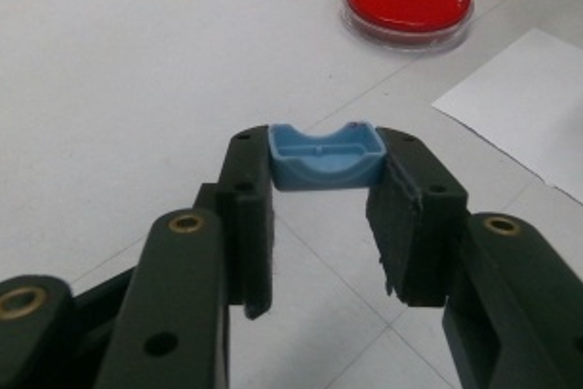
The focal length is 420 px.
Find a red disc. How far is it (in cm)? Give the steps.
Position in the image: (410, 2)
Endpoints: (347, 2), (469, 2)
Span in the image = 469 - 347 = 122 px
Actual span ~ 7.4 cm
Distance = focal length * actual span / span in the image = 420 * 7.4 / 122 = 25.5 cm
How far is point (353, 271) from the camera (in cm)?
16.3
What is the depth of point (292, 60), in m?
0.239
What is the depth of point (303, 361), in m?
0.144
